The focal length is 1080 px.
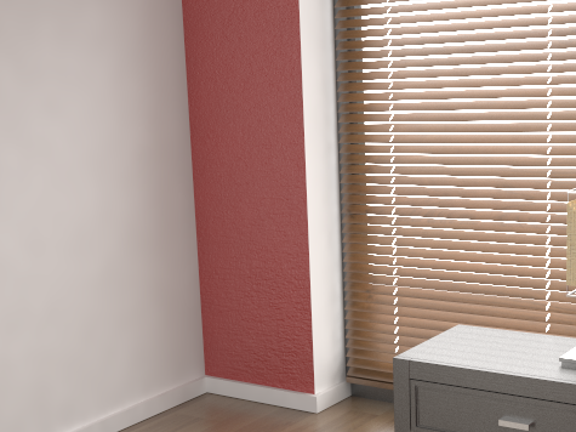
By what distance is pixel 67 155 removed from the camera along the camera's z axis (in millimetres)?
3438

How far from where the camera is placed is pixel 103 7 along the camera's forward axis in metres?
3.55

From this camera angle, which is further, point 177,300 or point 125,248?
point 177,300

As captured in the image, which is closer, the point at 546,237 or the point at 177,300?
the point at 546,237

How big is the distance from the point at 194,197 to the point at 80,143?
0.61m

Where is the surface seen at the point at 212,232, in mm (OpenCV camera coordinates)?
(-277, 60, 3949)

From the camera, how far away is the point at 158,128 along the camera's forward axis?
3.79 m

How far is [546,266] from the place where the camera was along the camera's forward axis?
3.42 m

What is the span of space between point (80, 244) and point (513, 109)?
1.45 m

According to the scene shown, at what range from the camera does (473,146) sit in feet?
11.6

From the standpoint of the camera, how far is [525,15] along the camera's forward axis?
11.2 ft

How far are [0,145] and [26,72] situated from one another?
246mm

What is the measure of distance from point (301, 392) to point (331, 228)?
59cm

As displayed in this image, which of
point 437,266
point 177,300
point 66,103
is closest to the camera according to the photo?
point 66,103

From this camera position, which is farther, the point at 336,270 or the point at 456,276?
the point at 336,270

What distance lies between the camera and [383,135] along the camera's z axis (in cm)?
371

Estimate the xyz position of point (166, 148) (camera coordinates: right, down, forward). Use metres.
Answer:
(-0.43, -0.24, 3.84)

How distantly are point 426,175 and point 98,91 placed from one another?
1131mm

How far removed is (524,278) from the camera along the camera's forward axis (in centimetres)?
349

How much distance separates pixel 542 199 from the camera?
11.1 feet

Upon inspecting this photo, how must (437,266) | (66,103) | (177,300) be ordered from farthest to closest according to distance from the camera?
(177,300) → (437,266) → (66,103)

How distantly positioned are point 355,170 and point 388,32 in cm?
47

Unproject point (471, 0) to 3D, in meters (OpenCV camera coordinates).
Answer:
(0.56, -0.67, 3.46)
